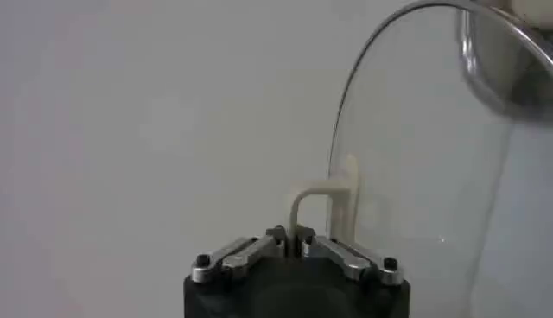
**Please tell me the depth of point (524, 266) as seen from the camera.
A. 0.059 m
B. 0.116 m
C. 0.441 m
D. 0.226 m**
C

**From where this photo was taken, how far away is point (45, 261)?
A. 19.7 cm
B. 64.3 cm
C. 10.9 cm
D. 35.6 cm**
B

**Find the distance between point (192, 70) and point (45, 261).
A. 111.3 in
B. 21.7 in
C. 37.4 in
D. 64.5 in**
B

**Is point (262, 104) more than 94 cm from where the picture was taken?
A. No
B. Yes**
A

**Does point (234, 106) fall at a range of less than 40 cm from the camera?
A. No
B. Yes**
A

